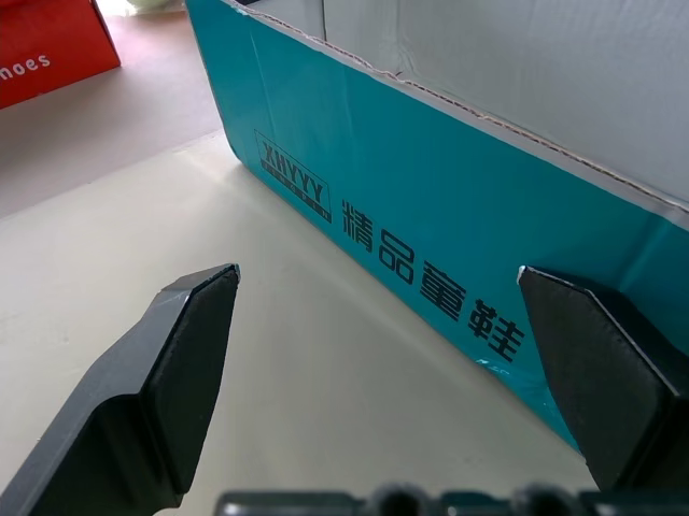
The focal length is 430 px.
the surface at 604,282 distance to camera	8.1 cm
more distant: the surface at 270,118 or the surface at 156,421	the surface at 270,118
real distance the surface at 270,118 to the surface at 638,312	14.7 cm
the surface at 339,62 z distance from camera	11.9 cm
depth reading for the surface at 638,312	7.3 cm
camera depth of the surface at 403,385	14.6 cm
